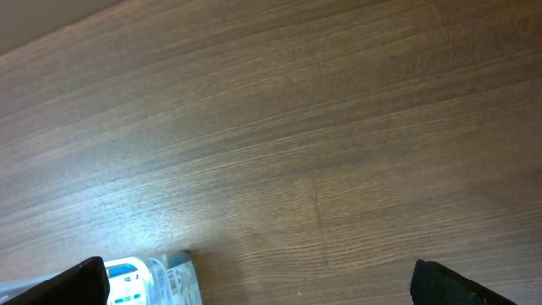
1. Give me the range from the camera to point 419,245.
29.9 centimeters
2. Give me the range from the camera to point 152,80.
38.9 centimeters
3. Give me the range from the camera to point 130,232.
36.6 centimeters
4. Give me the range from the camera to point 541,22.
30.5 centimeters
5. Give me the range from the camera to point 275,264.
32.6 centimeters
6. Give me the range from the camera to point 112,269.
27.7 centimeters
